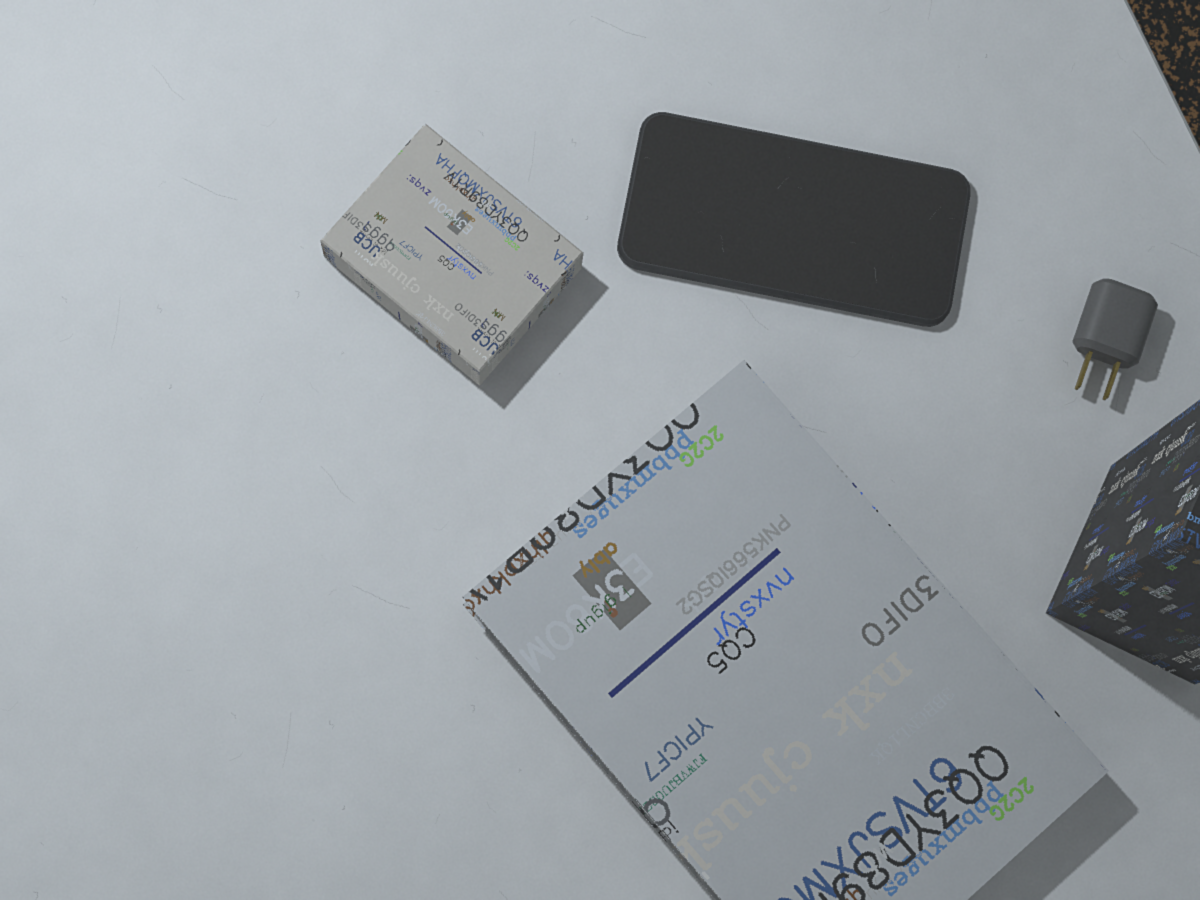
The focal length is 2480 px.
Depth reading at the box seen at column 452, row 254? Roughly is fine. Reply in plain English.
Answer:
That's 104 cm.
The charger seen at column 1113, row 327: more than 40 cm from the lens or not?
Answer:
yes
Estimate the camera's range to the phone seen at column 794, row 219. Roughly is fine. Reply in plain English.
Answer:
Estimated at 107 cm.
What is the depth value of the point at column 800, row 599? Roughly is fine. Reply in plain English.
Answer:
I'd estimate 103 cm.
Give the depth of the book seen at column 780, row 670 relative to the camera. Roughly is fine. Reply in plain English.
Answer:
The depth is 102 cm.
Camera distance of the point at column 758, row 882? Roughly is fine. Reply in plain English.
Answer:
I'd estimate 100 cm.
